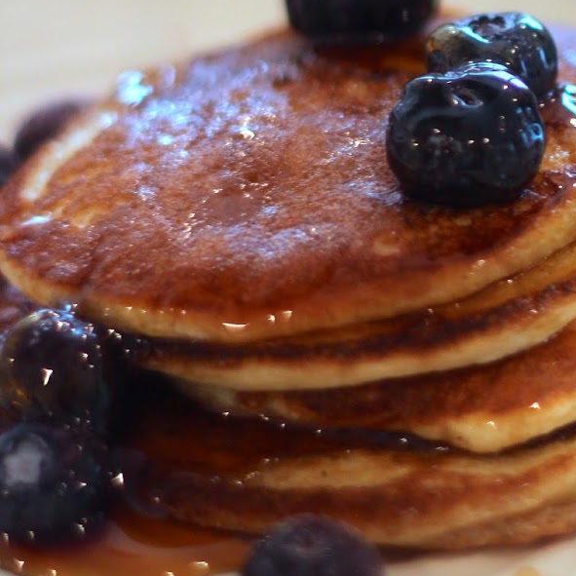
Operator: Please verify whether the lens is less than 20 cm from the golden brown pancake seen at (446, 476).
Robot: no
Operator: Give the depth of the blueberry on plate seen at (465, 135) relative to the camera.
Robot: 25.7 cm
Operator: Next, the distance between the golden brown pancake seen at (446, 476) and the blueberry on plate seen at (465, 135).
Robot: 3.6 cm
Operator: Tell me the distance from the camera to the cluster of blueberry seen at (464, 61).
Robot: 27.1 cm
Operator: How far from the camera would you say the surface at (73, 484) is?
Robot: 25.6 cm
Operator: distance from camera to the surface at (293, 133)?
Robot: 28.1 cm
